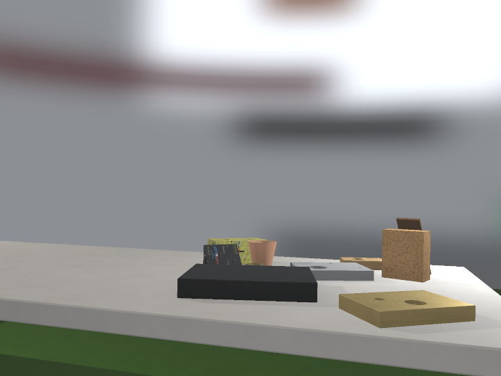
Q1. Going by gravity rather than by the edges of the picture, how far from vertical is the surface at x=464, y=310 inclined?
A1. roughly 0°

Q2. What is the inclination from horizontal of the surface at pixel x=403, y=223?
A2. roughly 57°

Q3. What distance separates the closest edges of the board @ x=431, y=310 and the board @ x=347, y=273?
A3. roughly 17.2 cm

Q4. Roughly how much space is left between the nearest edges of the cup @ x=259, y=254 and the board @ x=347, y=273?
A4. roughly 3.9 cm

